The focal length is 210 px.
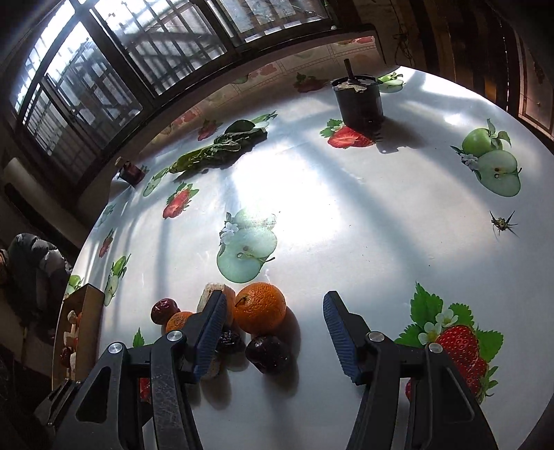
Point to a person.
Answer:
[35,270]

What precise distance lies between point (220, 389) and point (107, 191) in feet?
5.989

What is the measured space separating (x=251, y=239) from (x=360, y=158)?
0.452ft

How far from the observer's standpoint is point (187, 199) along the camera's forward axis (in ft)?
0.957

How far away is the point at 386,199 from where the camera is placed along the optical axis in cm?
15.6

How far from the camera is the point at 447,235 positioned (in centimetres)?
11.6

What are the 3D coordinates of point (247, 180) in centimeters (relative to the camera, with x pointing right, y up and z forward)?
(-3.2, 7.1, 25.1)

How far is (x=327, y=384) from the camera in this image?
10.3 cm

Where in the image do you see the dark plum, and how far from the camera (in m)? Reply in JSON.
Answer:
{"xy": [267, 353], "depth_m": 0.111}

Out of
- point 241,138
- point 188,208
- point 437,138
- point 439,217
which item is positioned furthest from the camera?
point 241,138

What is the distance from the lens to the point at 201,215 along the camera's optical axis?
0.250 m

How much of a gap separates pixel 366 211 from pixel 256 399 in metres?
0.162

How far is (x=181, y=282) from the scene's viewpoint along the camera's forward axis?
20.1cm

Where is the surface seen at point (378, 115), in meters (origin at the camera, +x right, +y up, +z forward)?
(0.129, 0.152, 0.205)

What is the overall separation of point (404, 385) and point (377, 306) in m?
0.055

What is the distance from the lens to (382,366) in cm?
5.2

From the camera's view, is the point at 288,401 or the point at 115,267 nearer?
the point at 288,401

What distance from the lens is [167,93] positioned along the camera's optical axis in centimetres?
96.7

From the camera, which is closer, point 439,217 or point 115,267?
point 439,217
